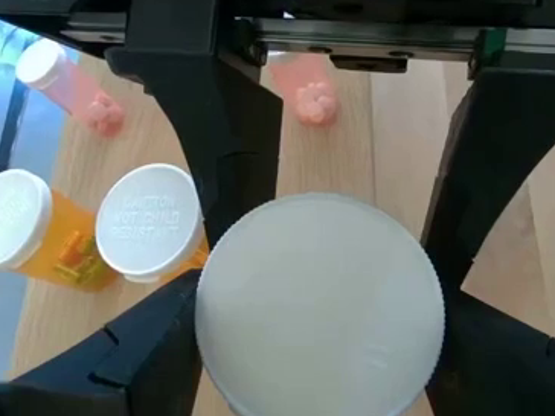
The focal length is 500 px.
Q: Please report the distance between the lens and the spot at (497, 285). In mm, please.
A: around 337 mm
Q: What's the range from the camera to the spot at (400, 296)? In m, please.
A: around 0.099 m
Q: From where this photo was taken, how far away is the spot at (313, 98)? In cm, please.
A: around 26.0 cm
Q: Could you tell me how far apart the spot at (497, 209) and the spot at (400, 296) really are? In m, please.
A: around 0.034 m
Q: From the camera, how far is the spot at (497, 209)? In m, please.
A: around 0.114 m
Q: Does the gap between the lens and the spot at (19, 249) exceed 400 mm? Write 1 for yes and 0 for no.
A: 0
